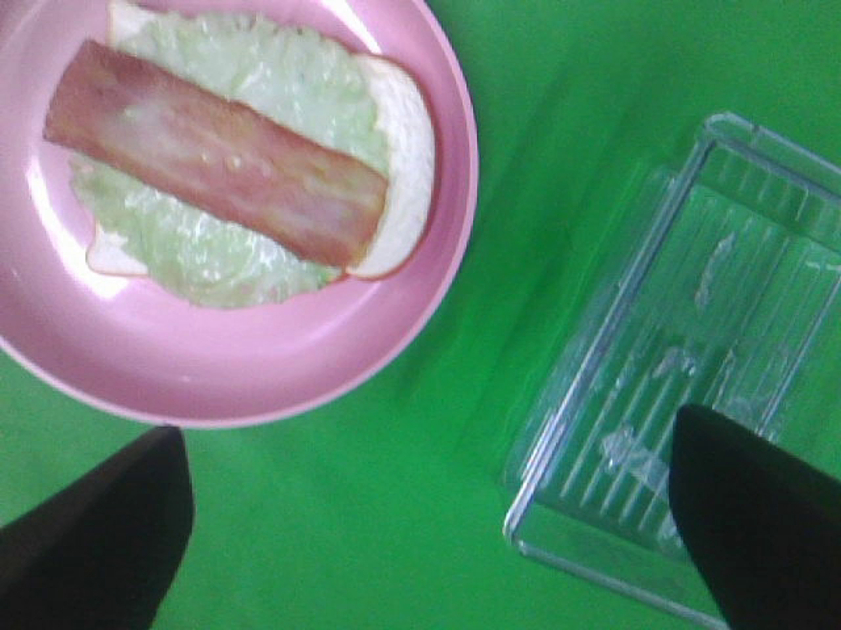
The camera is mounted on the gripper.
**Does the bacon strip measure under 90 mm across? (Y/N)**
Y

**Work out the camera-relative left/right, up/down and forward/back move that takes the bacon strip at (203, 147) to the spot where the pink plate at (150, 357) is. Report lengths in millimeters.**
left 29 mm, down 83 mm, forward 22 mm

